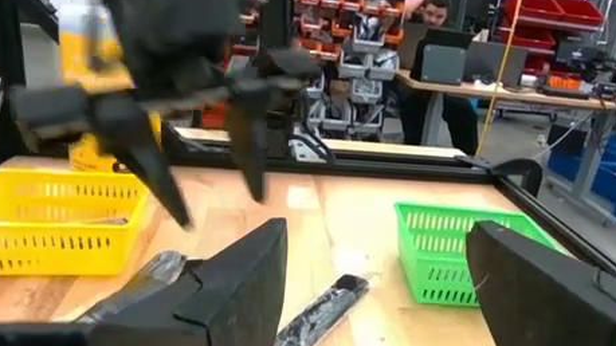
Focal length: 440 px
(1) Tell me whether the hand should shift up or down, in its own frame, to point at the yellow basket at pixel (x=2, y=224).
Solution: Down
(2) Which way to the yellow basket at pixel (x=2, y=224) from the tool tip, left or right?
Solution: Left
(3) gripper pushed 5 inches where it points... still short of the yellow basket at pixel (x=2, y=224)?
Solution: Yep
